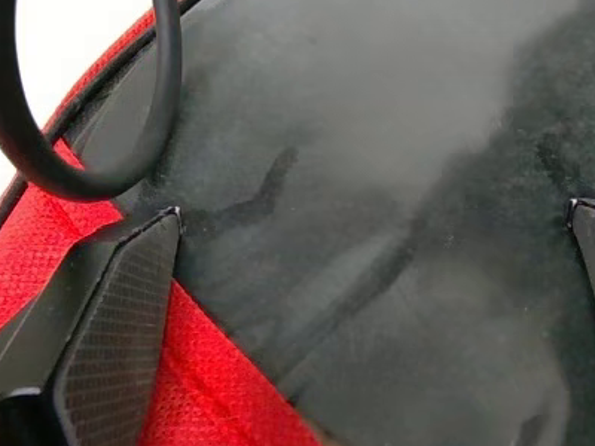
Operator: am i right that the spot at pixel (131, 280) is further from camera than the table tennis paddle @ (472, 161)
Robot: no
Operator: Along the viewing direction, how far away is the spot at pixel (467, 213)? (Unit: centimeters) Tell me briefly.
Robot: Maybe 10.3 cm.
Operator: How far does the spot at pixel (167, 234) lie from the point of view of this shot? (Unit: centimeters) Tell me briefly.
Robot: 9.6 cm, roughly.
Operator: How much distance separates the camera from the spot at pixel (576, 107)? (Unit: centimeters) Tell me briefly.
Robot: Approximately 10.8 cm.
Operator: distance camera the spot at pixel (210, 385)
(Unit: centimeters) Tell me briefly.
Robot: Approximately 9.0 cm.
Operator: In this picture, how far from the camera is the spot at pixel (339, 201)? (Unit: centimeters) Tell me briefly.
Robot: 10.4 cm, roughly.
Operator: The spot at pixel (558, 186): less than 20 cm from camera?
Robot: yes
